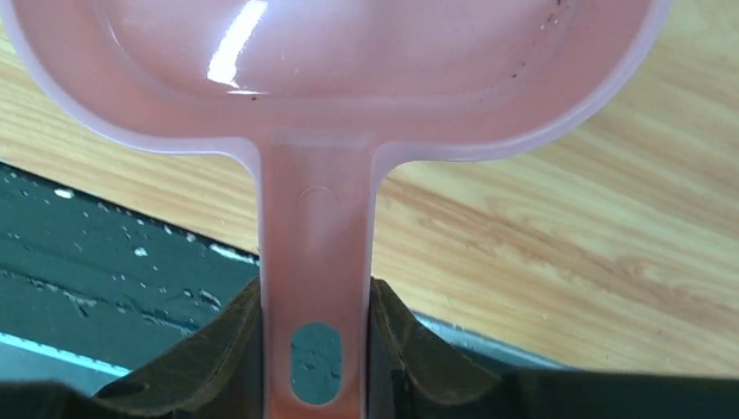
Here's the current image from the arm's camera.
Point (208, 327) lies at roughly 100 millimetres from the camera.
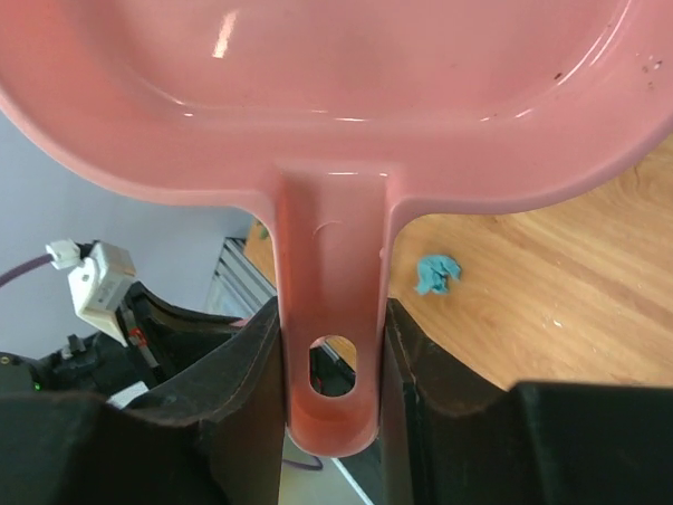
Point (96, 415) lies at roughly 34 millimetres from the camera.
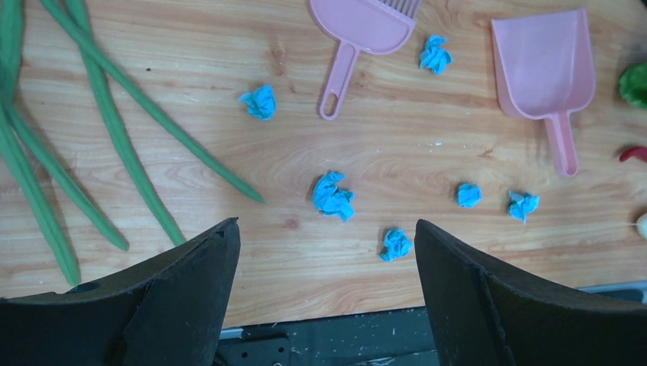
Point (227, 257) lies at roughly 130 millimetres from the camera.
